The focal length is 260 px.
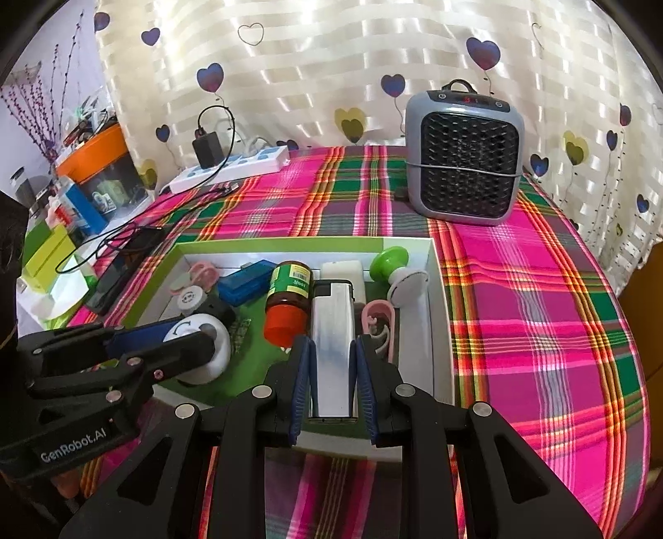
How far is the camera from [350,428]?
126 mm

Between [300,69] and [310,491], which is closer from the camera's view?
[310,491]

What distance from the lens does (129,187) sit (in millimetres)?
424

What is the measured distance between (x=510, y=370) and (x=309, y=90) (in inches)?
19.33

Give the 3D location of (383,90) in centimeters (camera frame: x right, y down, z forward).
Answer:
(9.4, -32.4, 34.6)

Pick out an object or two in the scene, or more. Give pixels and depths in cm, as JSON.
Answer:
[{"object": "silver lighter", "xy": [334, 331], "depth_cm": 12.4}, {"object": "bottle", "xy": [287, 303], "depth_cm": 15.8}, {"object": "heater", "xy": [464, 153], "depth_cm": 18.2}, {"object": "tray", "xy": [435, 298], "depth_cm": 15.8}]

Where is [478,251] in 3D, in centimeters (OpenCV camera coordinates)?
(13.6, -2.4, 20.5)

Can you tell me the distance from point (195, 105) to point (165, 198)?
21.4 cm

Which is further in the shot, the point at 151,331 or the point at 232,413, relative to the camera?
the point at 151,331

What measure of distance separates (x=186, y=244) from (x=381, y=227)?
7.72 inches

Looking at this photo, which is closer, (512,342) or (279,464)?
(279,464)

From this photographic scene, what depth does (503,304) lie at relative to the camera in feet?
0.54

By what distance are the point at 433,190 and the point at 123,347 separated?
27.0cm

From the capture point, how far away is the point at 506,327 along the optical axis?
0.489 feet

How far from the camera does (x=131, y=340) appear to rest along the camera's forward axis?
0.369 ft

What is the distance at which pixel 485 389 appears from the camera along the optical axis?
0.12 meters

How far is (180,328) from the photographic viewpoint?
129 mm

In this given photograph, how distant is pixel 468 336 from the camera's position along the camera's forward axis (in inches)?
6.00
